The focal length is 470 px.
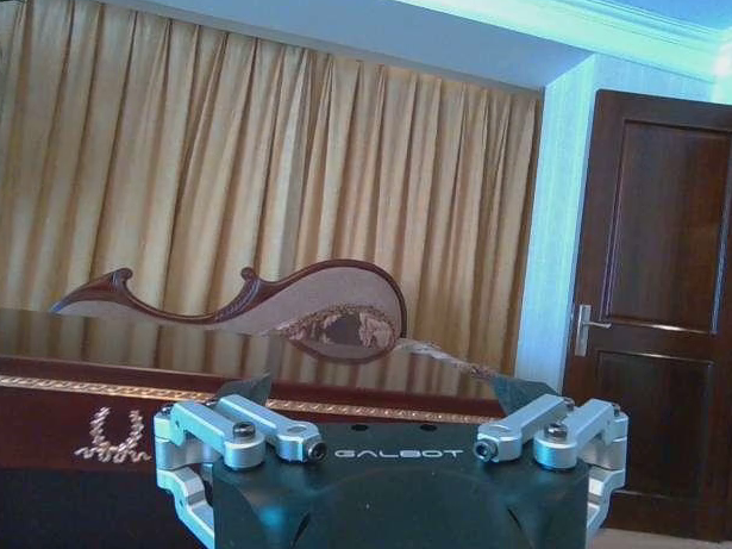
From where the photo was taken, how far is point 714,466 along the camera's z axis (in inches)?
84.19

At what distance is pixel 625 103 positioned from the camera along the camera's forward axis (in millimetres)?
2187

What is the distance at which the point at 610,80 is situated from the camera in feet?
7.695

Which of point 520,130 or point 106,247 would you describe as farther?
point 520,130

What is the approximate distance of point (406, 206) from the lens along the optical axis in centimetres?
299.4

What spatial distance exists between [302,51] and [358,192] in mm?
911

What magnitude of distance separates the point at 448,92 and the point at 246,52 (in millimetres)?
1288

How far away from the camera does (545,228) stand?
8.355ft

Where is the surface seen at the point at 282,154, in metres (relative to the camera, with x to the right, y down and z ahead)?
(-0.501, -0.723, 2.796)

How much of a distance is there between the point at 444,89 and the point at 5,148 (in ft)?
8.494

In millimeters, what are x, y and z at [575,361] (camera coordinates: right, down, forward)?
(971, 404, 2164)

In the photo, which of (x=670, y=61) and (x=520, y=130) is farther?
(x=520, y=130)

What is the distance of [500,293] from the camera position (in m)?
3.126

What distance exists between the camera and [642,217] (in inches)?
85.53

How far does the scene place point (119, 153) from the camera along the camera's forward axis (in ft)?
8.585

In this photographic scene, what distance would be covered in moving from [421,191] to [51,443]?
8.587ft

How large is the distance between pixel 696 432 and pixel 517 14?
213.4 centimetres

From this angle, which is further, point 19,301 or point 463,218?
point 463,218

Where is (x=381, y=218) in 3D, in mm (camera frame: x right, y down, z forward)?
(97, -354, 2958)

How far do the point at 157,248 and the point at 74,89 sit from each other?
991 mm

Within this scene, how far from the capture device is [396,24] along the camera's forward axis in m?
2.323
